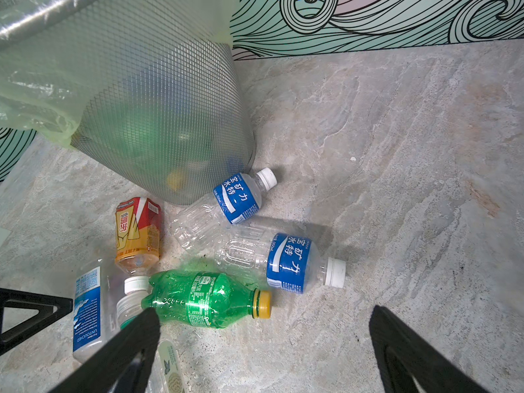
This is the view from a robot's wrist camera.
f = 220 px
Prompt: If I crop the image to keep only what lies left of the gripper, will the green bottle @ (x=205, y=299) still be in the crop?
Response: yes

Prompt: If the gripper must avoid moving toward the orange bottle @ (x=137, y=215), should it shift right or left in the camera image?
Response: right

